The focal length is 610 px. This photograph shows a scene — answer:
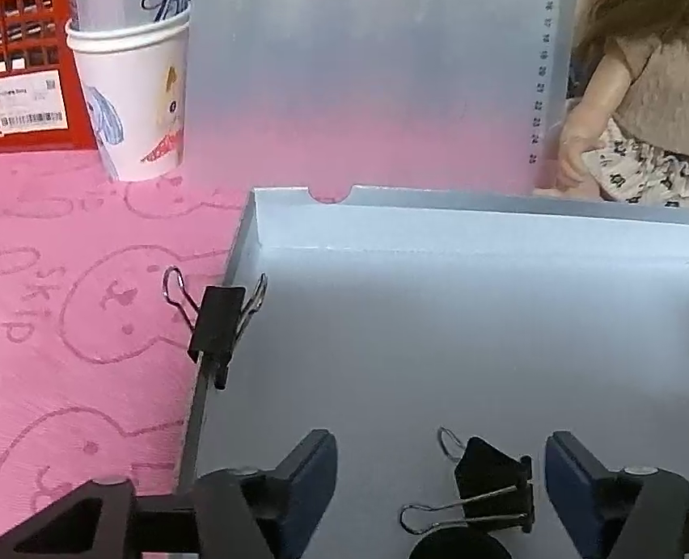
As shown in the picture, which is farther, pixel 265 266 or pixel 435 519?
pixel 265 266

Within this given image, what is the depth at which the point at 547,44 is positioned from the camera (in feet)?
1.022

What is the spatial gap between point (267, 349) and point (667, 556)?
187mm

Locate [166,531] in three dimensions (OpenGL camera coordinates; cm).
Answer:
(-3.0, -4.0, -9.0)

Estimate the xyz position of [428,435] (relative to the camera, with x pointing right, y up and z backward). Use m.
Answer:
(0.029, -0.055, -0.207)

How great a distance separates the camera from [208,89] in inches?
12.80

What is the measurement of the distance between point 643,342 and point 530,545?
0.116 m

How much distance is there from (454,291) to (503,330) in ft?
0.100

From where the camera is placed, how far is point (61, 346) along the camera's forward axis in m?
0.240

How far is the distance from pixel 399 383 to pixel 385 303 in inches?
1.74

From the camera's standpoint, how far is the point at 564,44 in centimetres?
31.1

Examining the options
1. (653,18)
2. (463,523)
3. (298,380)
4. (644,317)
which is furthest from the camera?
(653,18)

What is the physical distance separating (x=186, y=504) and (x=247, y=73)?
0.916 ft

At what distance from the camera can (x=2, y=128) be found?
37.8cm

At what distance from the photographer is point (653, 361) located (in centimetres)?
23.3

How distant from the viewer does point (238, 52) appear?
321 millimetres

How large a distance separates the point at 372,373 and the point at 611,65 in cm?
23.7

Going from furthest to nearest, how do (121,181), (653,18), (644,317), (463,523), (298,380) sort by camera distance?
(121,181) > (653,18) > (644,317) > (298,380) > (463,523)

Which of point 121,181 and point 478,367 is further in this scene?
point 121,181

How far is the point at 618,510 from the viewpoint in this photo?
0.293 ft

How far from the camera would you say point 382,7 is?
31.4cm

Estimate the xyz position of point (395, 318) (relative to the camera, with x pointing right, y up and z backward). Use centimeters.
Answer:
(2.1, -1.6, -25.1)

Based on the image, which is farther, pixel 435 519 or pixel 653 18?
pixel 653 18
